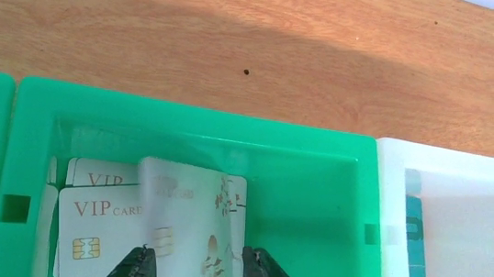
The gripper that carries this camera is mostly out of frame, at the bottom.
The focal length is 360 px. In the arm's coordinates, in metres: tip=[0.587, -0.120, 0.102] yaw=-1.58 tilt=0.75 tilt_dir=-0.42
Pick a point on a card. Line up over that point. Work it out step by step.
Card: pixel (101, 218)
Spot straight below the gripper: (139, 246)
Error right in the picture ≈ -0.019 m
Error up in the picture ≈ 0.013 m
Picture right, in the arm's axes = (cos(yaw), sin(yaw)) = (cos(-1.58), sin(-1.58)) = (-0.009, -1.000)
Picture up, in the arm's axes = (-sin(yaw), cos(yaw)) = (1.000, -0.009)
Move = error right × picture right + error up × picture up = -0.019 × (-0.009, -1.000) + 0.013 × (1.000, -0.009) = (0.013, 0.019) m
Target = tip + move = (0.587, -0.120) + (0.013, 0.019) = (0.600, -0.101) m
Length of the move = √(0.013² + 0.019²) = 0.023 m
Lined up before moving (within 0.02 m)? 0.023 ≥ 0.02, so no
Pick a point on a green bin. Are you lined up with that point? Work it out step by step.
Green bin: pixel (313, 195)
Spot straight below the gripper: (139, 246)
Error right in the picture ≈ 0.059 m
Error up in the picture ≈ 0.024 m
Picture right, in the arm's axes = (cos(yaw), sin(yaw)) = (cos(-1.58), sin(-1.58)) = (-0.009, -1.000)
Picture up, in the arm's axes = (-sin(yaw), cos(yaw)) = (1.000, -0.009)
Move = error right × picture right + error up × picture up = 0.059 × (-0.009, -1.000) + 0.024 × (1.000, -0.009) = (0.023, -0.059) m
Target = tip + move = (0.587, -0.120) + (0.023, -0.059) = (0.610, -0.179) m
Length of the move = √(0.023² + (-0.059)²) = 0.063 m
Lined up (within 0.02 m)? 0.063 ≥ 0.02, so no
